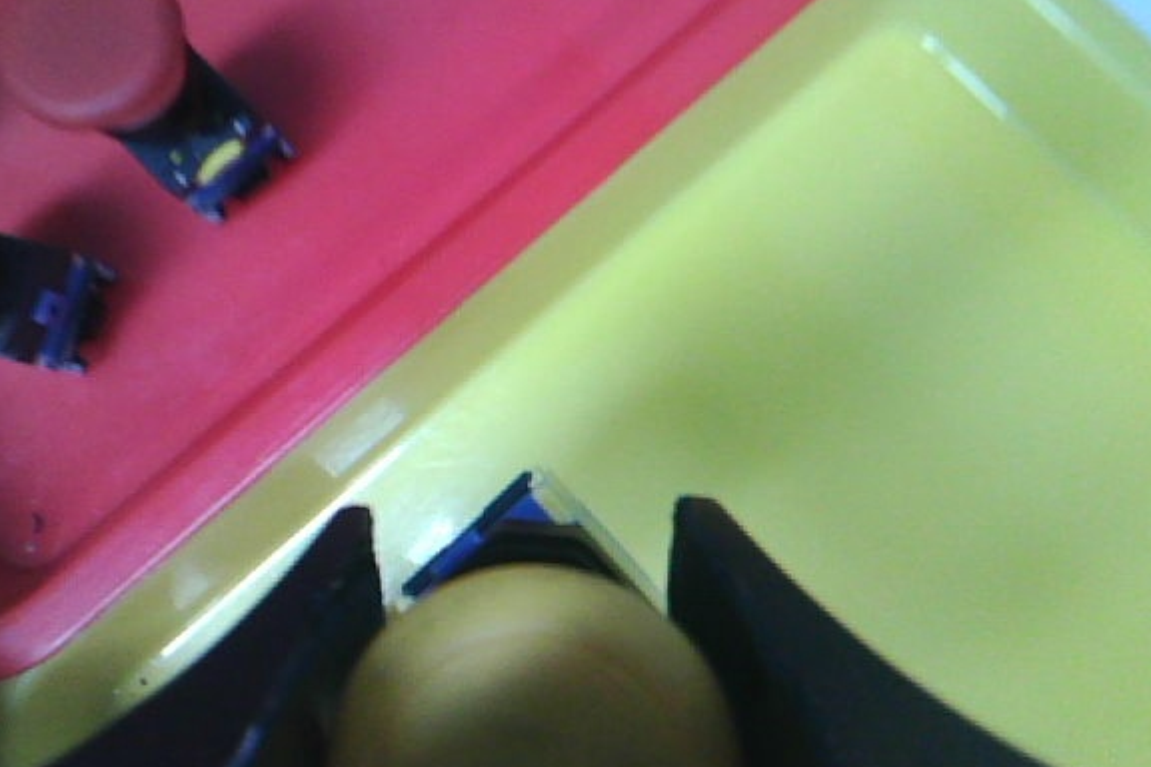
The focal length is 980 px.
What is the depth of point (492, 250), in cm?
23.5
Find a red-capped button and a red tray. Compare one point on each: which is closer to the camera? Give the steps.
Red-capped button: at (94, 32), depth ≈ 19.8 cm
Red tray: at (468, 32), depth ≈ 27.6 cm
Comparison: 19.8 < 27.6
Closer: red-capped button
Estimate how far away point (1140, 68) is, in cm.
23.5
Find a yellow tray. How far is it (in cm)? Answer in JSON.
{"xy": [858, 312], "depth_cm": 25.6}
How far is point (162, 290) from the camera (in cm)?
26.7
